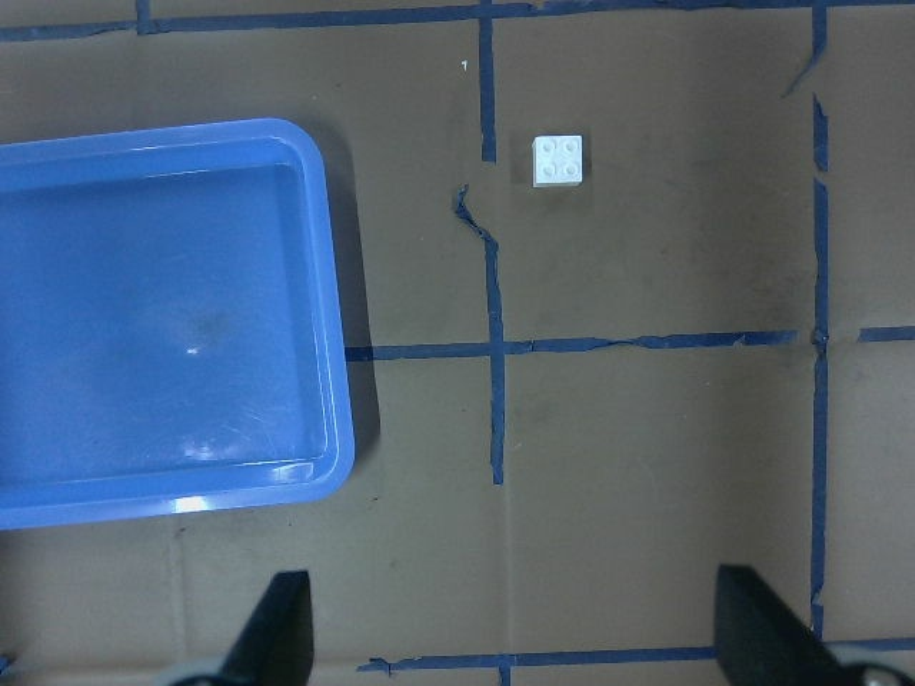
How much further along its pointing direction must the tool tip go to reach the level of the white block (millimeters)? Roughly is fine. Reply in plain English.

315 mm forward.

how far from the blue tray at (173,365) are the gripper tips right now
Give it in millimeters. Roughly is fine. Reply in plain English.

It measures 397 mm.

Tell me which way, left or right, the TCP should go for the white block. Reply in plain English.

From what I can see, right.

